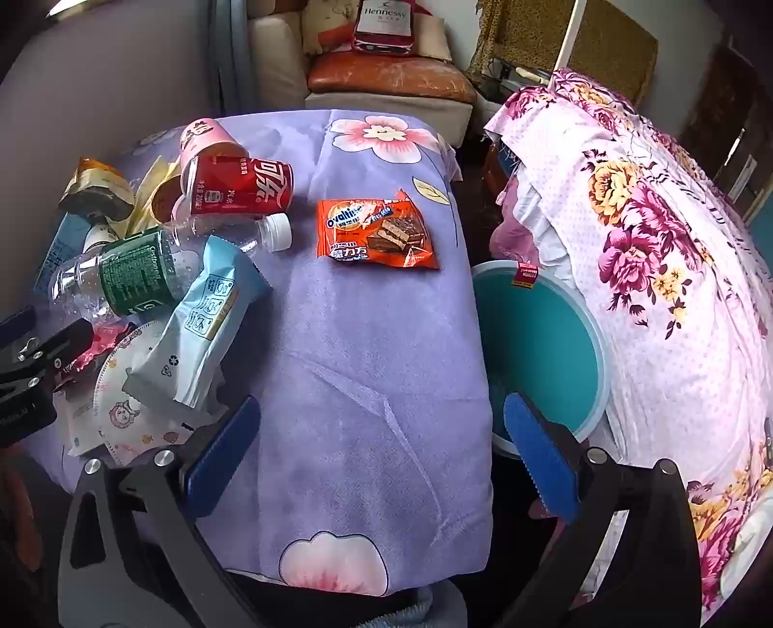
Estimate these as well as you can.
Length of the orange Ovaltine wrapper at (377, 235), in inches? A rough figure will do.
About 4 inches, I think.
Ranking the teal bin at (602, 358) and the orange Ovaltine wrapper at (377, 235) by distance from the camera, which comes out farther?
The teal bin is deeper.
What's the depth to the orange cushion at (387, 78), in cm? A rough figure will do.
Roughly 83 centimetres from the viewpoint.
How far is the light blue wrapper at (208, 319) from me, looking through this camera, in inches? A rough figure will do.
The light blue wrapper at (208, 319) sits about 7 inches away.
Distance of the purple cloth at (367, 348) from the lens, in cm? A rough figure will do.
Its depth is about 21 centimetres.
